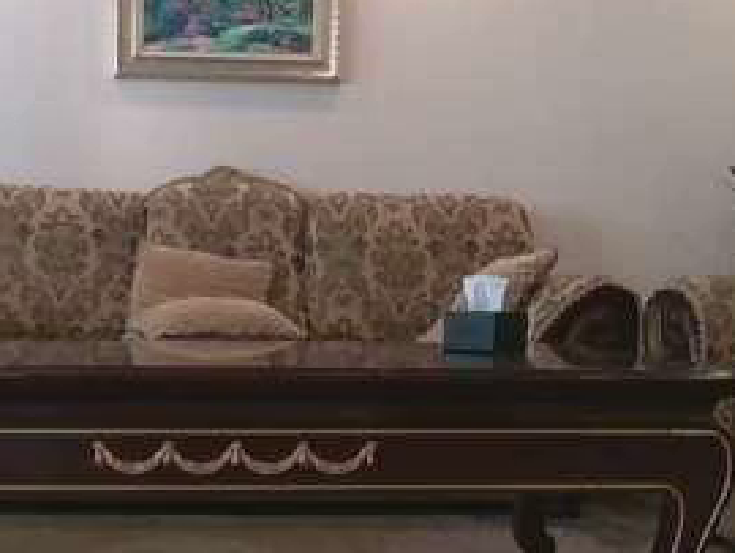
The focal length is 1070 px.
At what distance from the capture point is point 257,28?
3875 millimetres

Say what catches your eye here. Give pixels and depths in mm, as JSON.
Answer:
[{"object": "table", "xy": [197, 390], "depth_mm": 1682}]

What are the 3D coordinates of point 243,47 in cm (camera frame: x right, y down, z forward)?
(-45.1, -81.0, 386.7)

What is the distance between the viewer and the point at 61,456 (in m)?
1.654

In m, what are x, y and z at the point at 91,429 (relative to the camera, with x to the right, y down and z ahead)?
(-0.443, 0.245, 1.661)

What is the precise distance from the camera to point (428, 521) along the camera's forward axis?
2.918 meters

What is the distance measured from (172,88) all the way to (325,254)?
84.8cm

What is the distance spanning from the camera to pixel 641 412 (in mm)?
1827

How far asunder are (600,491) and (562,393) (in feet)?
0.601

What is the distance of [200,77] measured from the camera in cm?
384.5

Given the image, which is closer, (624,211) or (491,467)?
(491,467)

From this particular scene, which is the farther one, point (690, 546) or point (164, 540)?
point (164, 540)

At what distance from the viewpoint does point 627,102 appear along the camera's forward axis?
4116mm

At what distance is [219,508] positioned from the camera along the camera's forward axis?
9.656 feet

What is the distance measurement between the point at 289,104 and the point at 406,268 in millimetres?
775

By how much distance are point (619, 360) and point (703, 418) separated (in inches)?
8.77

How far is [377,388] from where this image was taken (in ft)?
5.689

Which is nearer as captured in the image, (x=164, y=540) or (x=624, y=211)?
(x=164, y=540)
